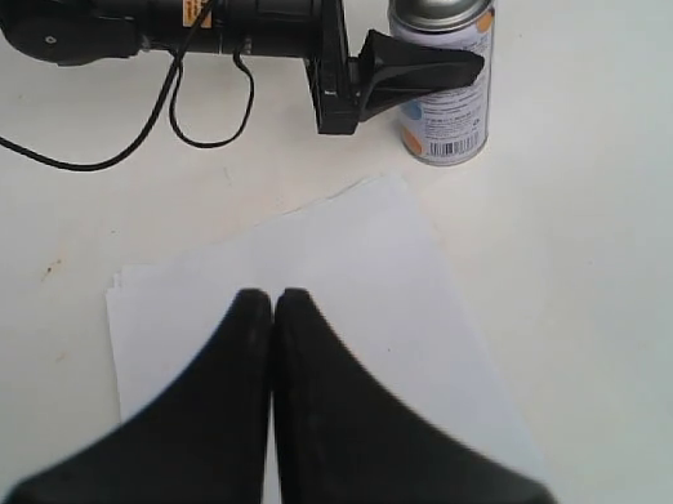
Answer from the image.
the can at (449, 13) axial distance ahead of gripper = 25 centimeters
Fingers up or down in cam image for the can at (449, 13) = Up
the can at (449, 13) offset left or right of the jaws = Right 10 centimeters
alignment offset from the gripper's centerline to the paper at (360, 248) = Right 7 centimeters, down 11 centimeters
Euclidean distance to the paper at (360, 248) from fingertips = 31 centimeters
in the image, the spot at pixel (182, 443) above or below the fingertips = Below
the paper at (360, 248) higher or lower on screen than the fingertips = Higher
